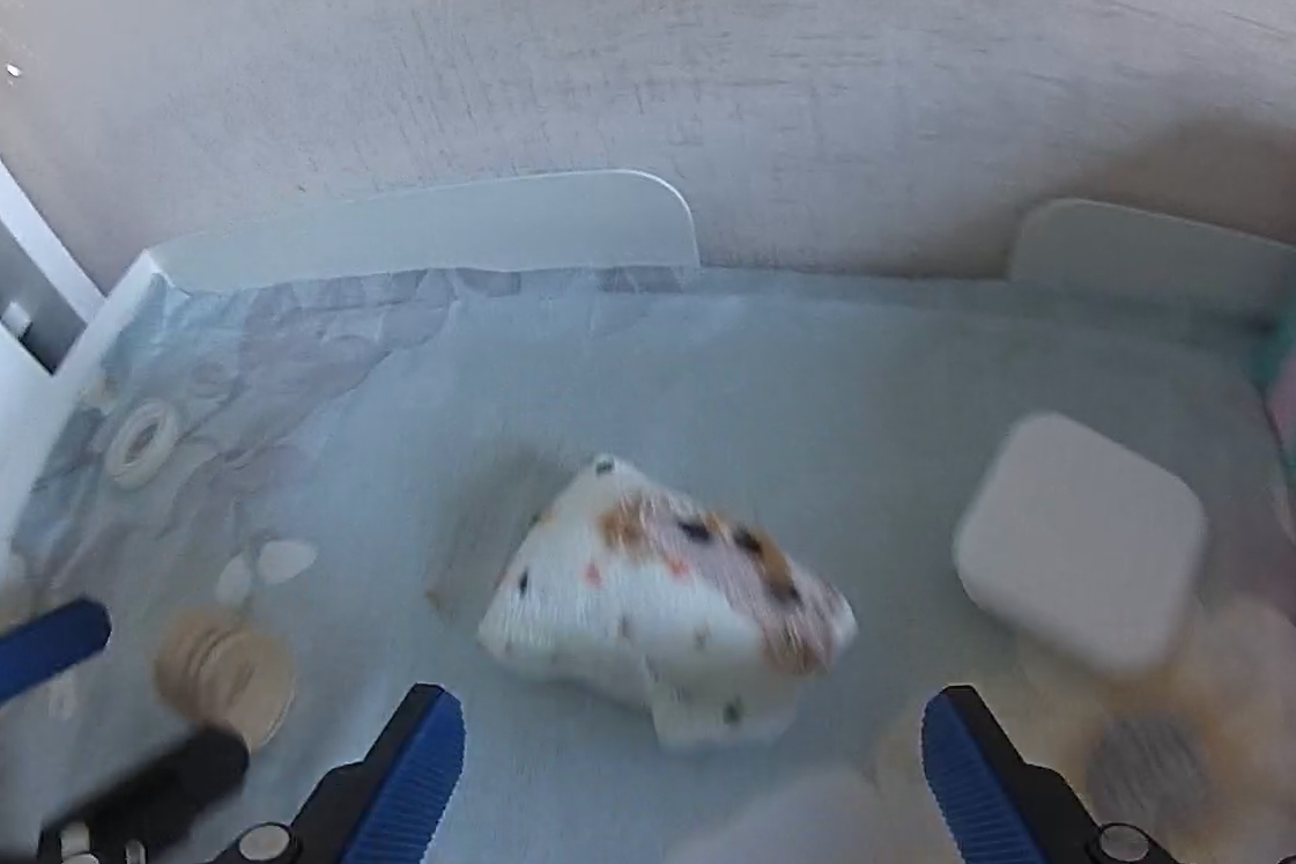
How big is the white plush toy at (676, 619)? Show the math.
True size ≈ 6.5 cm
Opposite edges: (523, 542), (801, 683)
Size in the image = √((801 - 523)² + (683 - 542)²) = 312 px
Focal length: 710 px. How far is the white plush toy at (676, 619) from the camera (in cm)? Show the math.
Depth = focal length × true size / size in the image = 710 × 6.5 / 312 = 14.8 cm
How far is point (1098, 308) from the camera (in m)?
0.192
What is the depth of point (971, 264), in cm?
20.3
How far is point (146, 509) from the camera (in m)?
0.214
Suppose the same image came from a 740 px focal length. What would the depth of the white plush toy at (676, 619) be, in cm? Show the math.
Depth = focal length × true size / size in the image = 740 × 6.5 / 312 = 15.4 cm
